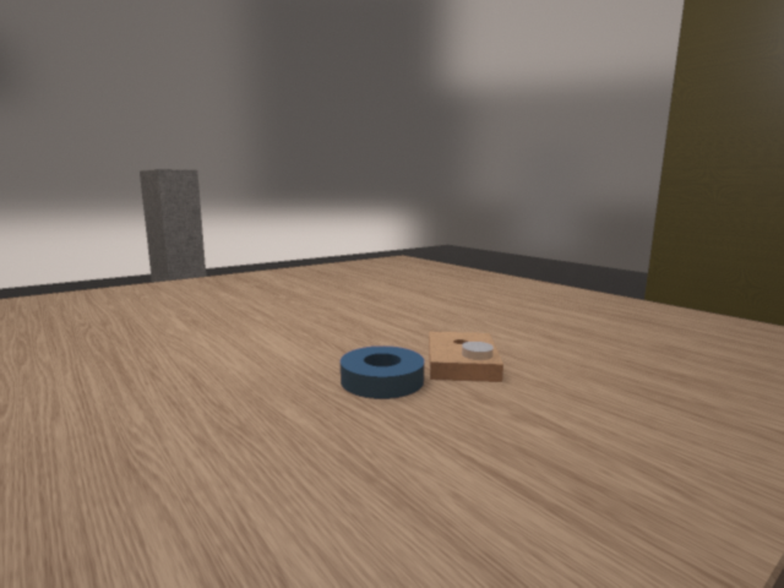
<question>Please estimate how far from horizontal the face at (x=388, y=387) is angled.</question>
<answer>around 90 degrees</answer>
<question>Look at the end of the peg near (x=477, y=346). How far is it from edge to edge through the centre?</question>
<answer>around 2.7 cm</answer>
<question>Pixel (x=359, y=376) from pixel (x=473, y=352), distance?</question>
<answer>around 10.2 cm</answer>
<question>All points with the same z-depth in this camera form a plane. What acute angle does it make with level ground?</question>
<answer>around 77 degrees</answer>
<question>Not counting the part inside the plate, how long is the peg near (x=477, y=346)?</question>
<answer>around 0.8 cm</answer>
